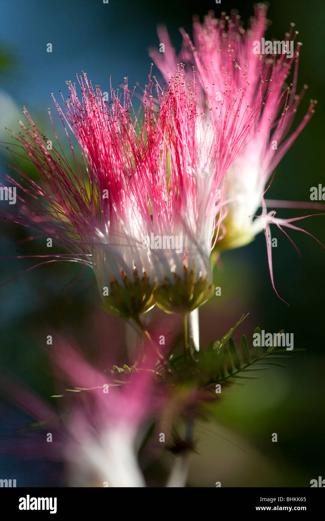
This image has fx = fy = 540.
Could you estimate how far the white stem at (x=193, y=329) is from the camera?
(A) 7.0 centimeters
(B) 4.8 centimeters
(C) 10.4 centimeters
-> (C) 10.4 centimeters
If you measured straight from the green flower stem at (x=151, y=342) to the point at (x=37, y=275) with a ruler, what would you get?
(A) 4.4 centimeters
(B) 7.9 centimeters
(C) 2.5 centimeters
(D) 14.2 centimeters
-> (A) 4.4 centimeters
Need depth of the green flower stem at (x=151, y=342) from the camera.
(A) 10.0 centimeters
(B) 20.2 centimeters
(C) 40.6 centimeters
(D) 81.8 centimeters
-> (A) 10.0 centimeters
Would you say the point at (x=310, y=310) or the pink powder puff flower at (x=187, y=185) is farther from the camera?
(A) the point at (x=310, y=310)
(B) the pink powder puff flower at (x=187, y=185)
-> (A) the point at (x=310, y=310)
depth of the point at (x=37, y=275)
(A) 9.1 centimeters
(B) 13.2 centimeters
-> (B) 13.2 centimeters
Along the viewing direction, how far away is the point at (x=236, y=366)?
(A) 9.5 centimeters
(B) 4.5 centimeters
-> (A) 9.5 centimeters
What is the depth value of the point at (x=45, y=40)?
(A) 17.9 centimeters
(B) 25.5 centimeters
(C) 12.6 centimeters
(D) 36.4 centimeters
-> (C) 12.6 centimeters
